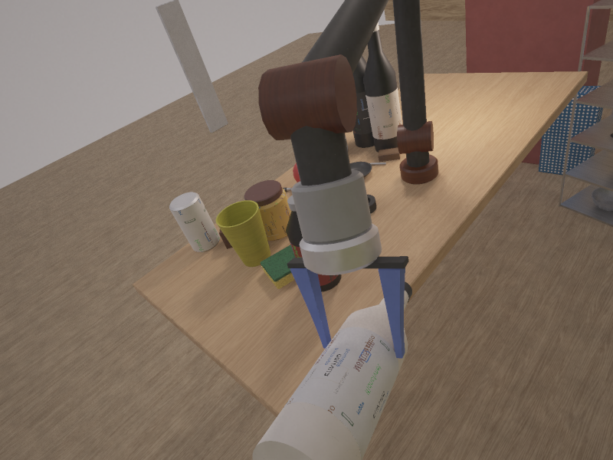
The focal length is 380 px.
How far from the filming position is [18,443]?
138.5cm

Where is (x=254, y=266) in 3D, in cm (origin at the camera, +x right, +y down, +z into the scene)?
(-10.3, 7.2, 76.2)

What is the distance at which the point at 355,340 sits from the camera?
37.7 cm

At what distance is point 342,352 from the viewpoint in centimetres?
36.2

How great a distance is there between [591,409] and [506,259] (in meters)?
0.58

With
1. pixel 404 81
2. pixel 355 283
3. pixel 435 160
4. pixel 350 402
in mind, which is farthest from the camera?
pixel 435 160

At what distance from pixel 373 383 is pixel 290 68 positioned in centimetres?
28.1

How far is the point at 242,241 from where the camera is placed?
713 mm

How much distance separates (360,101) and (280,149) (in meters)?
1.94

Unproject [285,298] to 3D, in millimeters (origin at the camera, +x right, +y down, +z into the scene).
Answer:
(-37, 120, 669)

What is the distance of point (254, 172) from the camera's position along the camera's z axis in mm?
2646

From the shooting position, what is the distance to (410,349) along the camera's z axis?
4.154 ft

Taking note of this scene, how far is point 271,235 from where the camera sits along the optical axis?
2.622 feet

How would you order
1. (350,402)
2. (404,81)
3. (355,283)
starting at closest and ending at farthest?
(350,402), (355,283), (404,81)

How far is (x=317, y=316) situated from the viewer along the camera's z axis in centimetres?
41.0

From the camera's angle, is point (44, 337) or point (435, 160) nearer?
point (435, 160)

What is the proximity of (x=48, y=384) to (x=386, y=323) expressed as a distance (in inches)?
67.92

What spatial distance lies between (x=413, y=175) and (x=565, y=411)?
76.4 centimetres

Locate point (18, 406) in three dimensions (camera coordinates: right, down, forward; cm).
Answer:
(-115.0, 70.4, 152.6)

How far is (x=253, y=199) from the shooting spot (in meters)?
0.76

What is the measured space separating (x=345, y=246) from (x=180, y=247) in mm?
1956
